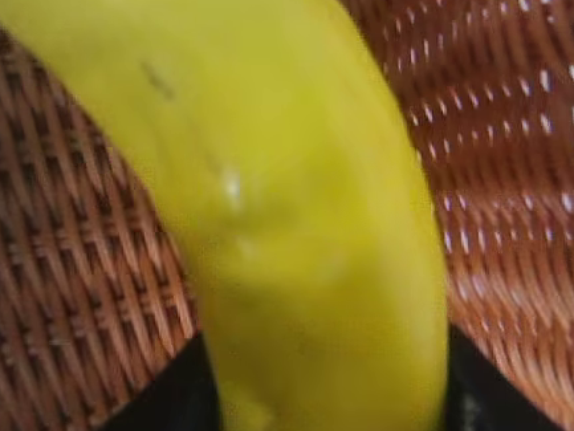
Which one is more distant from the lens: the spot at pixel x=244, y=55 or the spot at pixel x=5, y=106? the spot at pixel x=5, y=106
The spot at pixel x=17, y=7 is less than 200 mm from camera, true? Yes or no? yes
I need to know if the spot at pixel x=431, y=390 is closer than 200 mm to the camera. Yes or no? yes
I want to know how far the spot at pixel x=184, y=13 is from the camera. 80 mm
